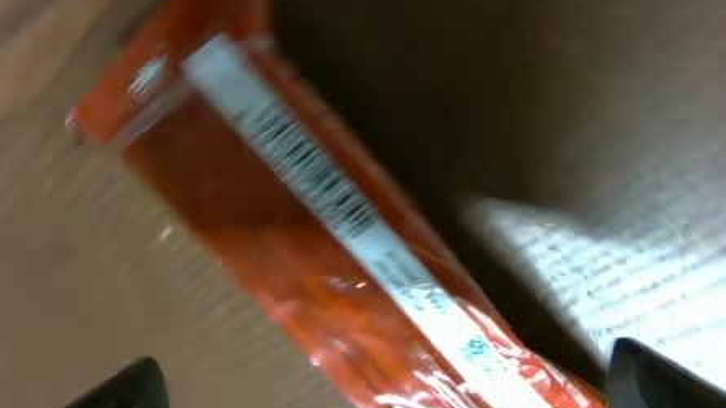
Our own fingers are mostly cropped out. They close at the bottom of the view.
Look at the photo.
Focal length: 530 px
To land the fingertips on the orange foil packet near (x=217, y=121), translate the gripper 33 mm to the left, 41 mm up and 35 mm forward.
